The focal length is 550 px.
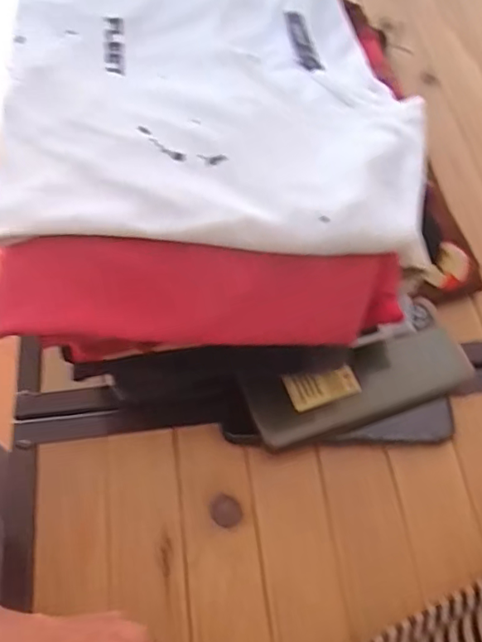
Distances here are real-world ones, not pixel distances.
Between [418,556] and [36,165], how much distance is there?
0.336 m

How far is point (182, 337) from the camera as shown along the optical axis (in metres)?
0.297

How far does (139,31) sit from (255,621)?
40.3 cm

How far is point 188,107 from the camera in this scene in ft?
1.071

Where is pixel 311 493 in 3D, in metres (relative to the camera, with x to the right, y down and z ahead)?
(0.048, 0.118, 0.384)

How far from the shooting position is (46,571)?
35.3 cm

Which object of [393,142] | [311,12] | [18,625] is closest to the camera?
[18,625]

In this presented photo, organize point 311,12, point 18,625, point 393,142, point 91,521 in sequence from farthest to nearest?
1. point 311,12
2. point 91,521
3. point 393,142
4. point 18,625

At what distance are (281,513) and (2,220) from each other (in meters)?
0.258

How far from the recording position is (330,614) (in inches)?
13.92

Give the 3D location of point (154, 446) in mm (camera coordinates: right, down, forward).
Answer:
(-62, 90, 397)

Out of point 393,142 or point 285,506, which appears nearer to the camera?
point 393,142

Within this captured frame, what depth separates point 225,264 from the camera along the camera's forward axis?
29.3 centimetres

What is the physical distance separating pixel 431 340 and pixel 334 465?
0.387 feet

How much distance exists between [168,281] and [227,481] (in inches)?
6.63

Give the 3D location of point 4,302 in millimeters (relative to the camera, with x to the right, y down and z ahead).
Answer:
(-124, -10, 286)

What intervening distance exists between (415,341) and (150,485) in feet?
0.712

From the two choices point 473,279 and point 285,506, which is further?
point 473,279

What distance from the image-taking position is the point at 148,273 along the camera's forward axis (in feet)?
0.953

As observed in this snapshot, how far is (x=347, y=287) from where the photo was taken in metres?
0.290

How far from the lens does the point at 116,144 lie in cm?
30.5

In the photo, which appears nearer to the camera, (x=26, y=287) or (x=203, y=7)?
(x=26, y=287)

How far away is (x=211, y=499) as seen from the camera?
1.262 ft
